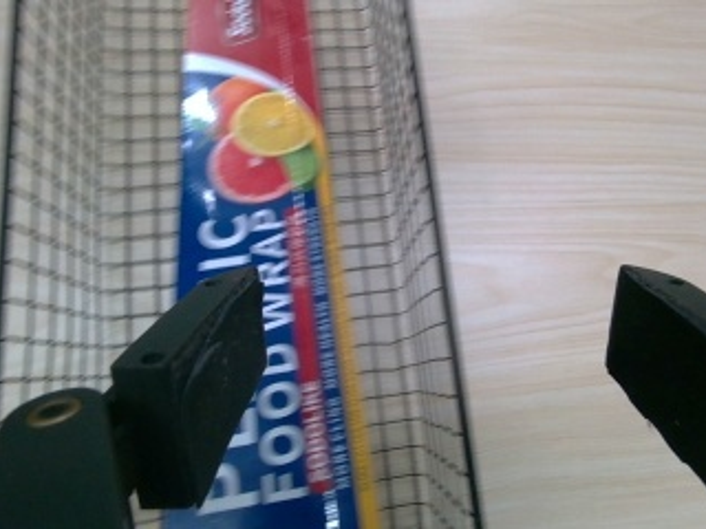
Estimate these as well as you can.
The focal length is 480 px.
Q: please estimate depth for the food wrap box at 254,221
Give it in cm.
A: The depth is 15.5 cm.
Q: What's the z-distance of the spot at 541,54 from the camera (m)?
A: Roughly 0.292 m from the viewpoint.
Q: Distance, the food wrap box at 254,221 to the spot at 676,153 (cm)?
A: That's roughly 27.4 cm.
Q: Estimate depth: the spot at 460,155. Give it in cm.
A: Roughly 27.1 cm.
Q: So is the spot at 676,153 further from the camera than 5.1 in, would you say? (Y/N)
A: Y
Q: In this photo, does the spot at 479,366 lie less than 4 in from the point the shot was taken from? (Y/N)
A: N
